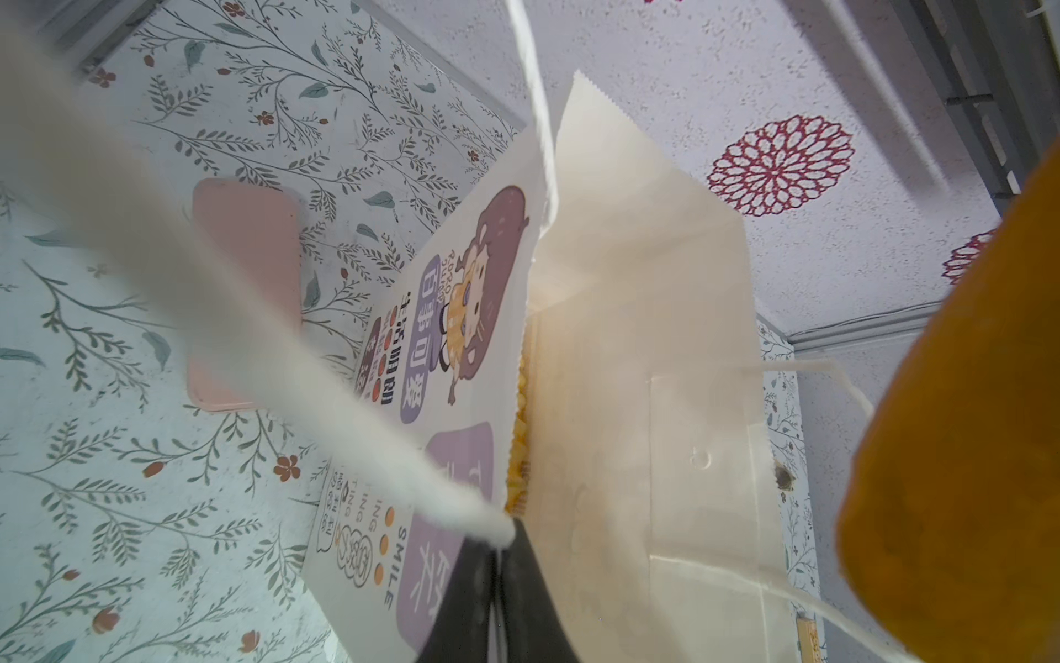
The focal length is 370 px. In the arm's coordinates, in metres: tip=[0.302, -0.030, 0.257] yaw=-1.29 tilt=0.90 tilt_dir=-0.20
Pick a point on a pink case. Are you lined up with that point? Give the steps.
Pink case: at (244, 215)
Going straight down, the gripper lands at: (415, 512)
Error right in the picture ≈ -0.092 m
Error up in the picture ≈ 0.186 m
Picture right, in the arm's axes = (cos(yaw), sin(yaw)) = (cos(-1.29), sin(-1.29)) = (0.277, -0.961)
Picture up, in the arm's axes = (-sin(yaw), cos(yaw)) = (0.961, 0.277)
Move = error right × picture right + error up × picture up = -0.092 × (0.277, -0.961) + 0.186 × (0.961, 0.277) = (0.153, 0.140) m
Goal = tip + move = (0.302, -0.030) + (0.153, 0.140) = (0.455, 0.110) m
Distance to move = √(0.153² + 0.140²) = 0.207 m
Lined up (within 0.02 m)? 0.207 ≥ 0.02, so no
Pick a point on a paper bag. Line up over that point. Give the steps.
Paper bag: at (649, 445)
Going straight down, the gripper lands at: (415, 512)
Error right in the picture ≈ 0.104 m
Error up in the picture ≈ 0.023 m
Picture right, in the arm's axes = (cos(yaw), sin(yaw)) = (cos(-1.29), sin(-1.29)) = (0.277, -0.961)
Picture up, in the arm's axes = (-sin(yaw), cos(yaw)) = (0.961, 0.277)
Move = error right × picture right + error up × picture up = 0.104 × (0.277, -0.961) + 0.023 × (0.961, 0.277) = (0.051, -0.094) m
Goal = tip + move = (0.302, -0.030) + (0.051, -0.094) = (0.353, -0.124) m
Distance to move = √(0.051² + (-0.094)²) = 0.107 m
Already lined up (within 0.02 m)? 0.107 ≥ 0.02, so no
